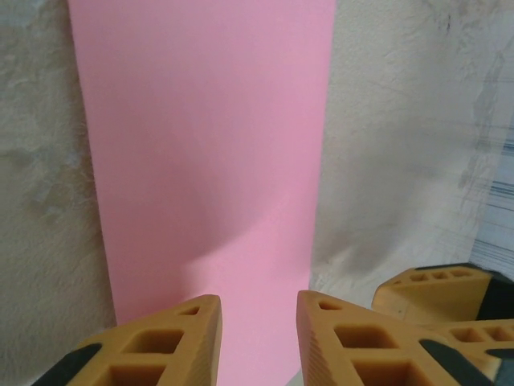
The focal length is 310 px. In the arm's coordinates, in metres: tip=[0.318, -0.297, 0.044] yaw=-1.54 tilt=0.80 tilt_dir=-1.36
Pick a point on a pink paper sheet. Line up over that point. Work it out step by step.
Pink paper sheet: pixel (204, 92)
Spot straight below the gripper: (203, 270)
Gap right in the image ≈ 0.002 m
Gap up in the image ≈ 0.061 m
Image right, in the arm's axes = (cos(yaw), sin(yaw)) = (cos(-1.54), sin(-1.54)) = (0.031, -1.000)
Image up, in the arm's axes = (-sin(yaw), cos(yaw)) = (1.000, 0.031)
Move = gap right × image right + gap up × image up = 0.002 × (0.031, -1.000) + 0.061 × (1.000, 0.031) = (0.061, 0.000) m
Target = tip + move = (0.318, -0.297) + (0.061, 0.000) = (0.379, -0.297) m
Distance to move = √(0.061² + 0.000²) = 0.061 m
Lined up already (within 0.02 m)? 0.061 ≥ 0.02, so no
